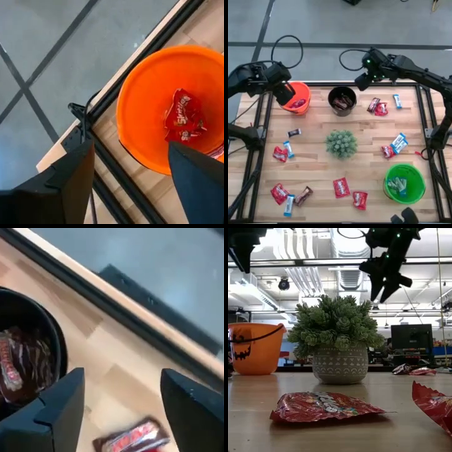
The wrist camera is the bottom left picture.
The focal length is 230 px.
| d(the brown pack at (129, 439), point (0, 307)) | 22.6 centimetres |
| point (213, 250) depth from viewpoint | 136.1 centimetres |
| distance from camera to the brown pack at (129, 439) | 29.2 centimetres |
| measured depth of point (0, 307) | 26.0 centimetres |
